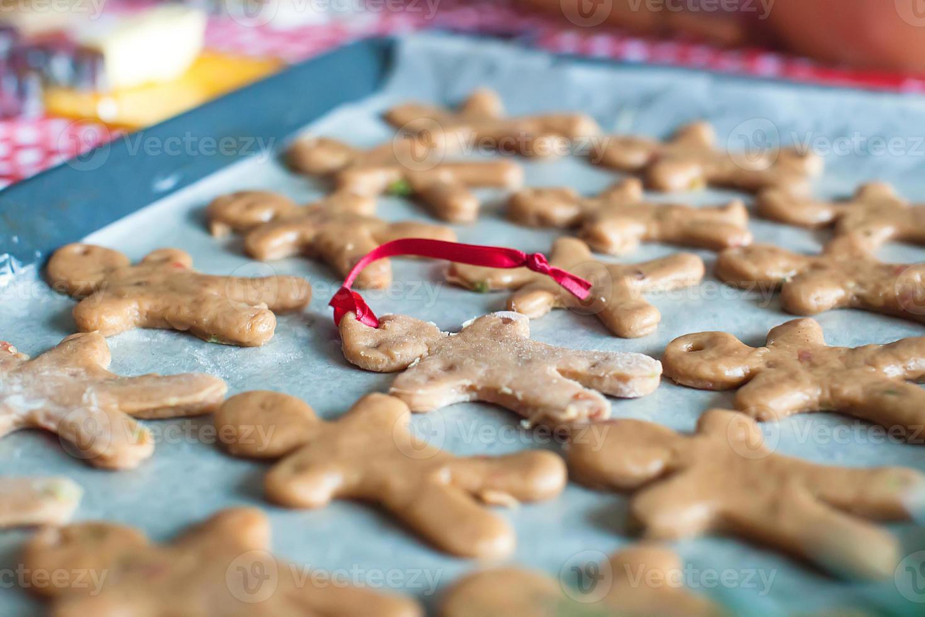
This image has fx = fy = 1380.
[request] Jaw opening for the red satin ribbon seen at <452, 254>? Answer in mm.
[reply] 5 mm
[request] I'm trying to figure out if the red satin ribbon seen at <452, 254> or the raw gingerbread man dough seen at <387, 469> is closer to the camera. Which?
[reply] the raw gingerbread man dough
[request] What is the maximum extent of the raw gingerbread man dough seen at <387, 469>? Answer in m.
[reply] 0.082 m
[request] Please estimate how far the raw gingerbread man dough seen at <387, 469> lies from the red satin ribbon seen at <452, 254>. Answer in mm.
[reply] 96 mm
